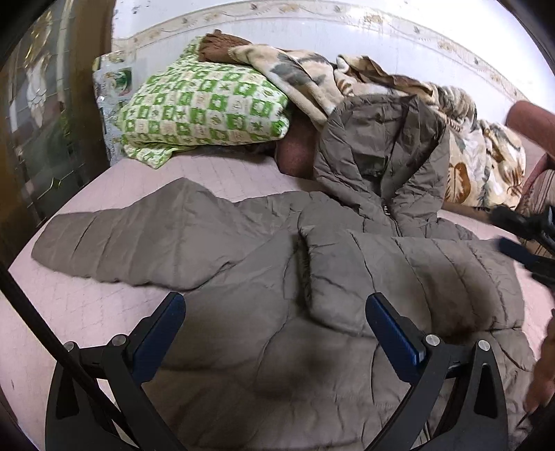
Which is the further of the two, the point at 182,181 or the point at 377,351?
the point at 182,181

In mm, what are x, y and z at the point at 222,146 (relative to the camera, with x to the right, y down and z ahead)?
(-146, -233, 543)

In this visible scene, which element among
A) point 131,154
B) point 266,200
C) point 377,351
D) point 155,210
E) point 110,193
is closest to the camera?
point 377,351

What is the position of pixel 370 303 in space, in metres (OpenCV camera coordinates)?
(0.052, 0.040, 0.105)

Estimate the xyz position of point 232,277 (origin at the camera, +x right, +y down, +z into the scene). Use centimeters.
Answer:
(-4.5, 4.8, 21.5)

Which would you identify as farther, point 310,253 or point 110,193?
point 110,193

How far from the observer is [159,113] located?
1.355 feet

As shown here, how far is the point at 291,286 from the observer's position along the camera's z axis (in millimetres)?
213

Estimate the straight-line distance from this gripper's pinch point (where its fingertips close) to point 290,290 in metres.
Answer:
0.082

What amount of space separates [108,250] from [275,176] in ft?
1.238

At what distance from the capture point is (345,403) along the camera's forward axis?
0.389ft

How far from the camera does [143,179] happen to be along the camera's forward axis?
430 mm

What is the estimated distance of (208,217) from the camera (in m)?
0.257

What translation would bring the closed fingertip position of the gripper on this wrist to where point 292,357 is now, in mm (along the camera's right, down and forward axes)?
(14, 66, 19)

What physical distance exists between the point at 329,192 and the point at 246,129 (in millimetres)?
214

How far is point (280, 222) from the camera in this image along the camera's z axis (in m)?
0.301

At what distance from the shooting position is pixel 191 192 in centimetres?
27.9

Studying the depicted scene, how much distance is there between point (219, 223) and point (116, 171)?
0.469 m

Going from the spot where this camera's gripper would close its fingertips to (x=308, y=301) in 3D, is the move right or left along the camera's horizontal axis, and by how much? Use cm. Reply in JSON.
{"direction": "right", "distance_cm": 2.8}

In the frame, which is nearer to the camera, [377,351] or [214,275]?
[377,351]

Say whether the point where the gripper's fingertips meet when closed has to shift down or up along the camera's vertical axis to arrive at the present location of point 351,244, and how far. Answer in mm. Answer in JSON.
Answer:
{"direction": "up", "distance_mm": 22}

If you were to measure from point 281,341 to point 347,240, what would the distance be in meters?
0.115

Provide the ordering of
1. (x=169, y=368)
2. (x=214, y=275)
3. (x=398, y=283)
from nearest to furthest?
(x=169, y=368), (x=398, y=283), (x=214, y=275)

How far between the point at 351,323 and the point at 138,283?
22.6 cm

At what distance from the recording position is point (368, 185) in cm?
42.5

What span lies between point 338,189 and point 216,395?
0.342 meters

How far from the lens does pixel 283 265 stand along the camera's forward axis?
0.233 m
